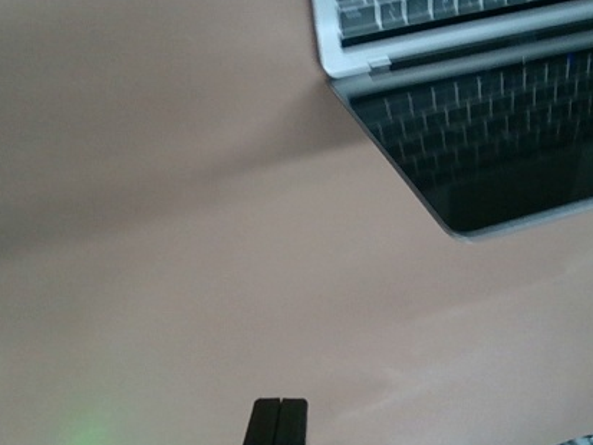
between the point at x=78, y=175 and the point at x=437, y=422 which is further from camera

the point at x=437, y=422

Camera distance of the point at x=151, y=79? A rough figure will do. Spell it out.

three hundred sixty-nine millimetres

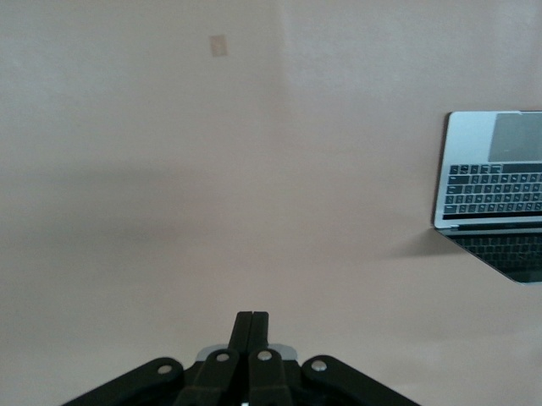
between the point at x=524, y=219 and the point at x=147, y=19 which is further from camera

the point at x=524, y=219

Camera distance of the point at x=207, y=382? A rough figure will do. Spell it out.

one hundred two millimetres

